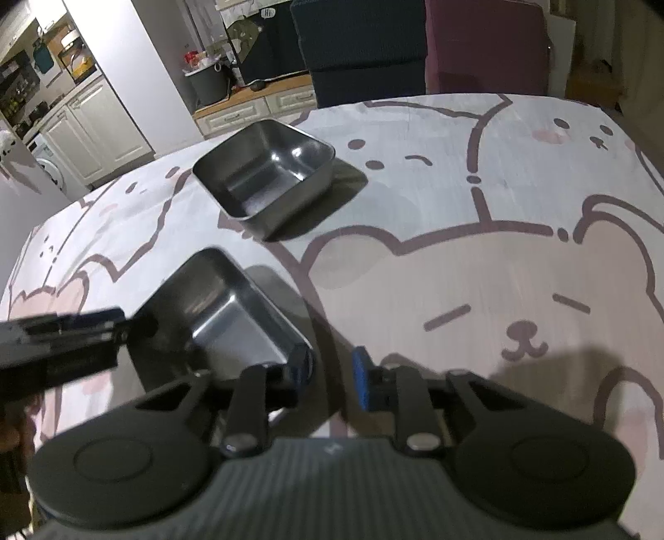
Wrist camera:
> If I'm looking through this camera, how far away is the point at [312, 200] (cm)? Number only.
26.6
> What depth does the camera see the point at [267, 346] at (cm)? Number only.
19.9
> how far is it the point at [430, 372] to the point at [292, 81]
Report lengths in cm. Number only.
198.4
